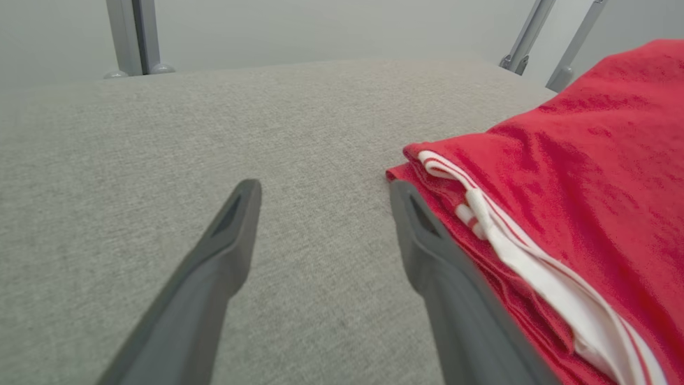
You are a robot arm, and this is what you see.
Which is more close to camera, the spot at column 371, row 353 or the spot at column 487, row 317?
spot at column 487, row 317
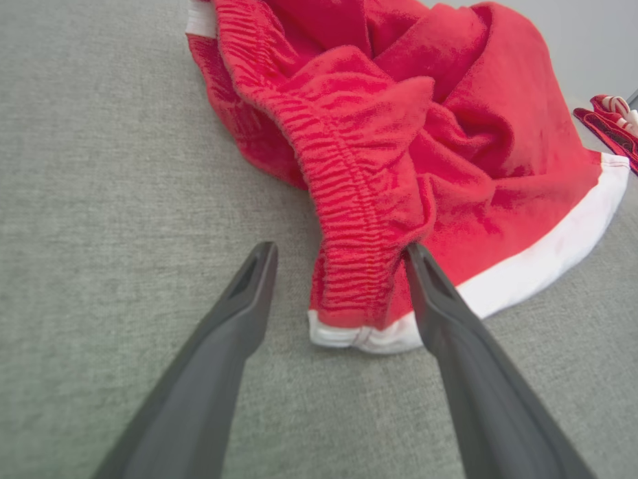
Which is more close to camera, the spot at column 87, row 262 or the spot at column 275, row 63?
spot at column 87, row 262
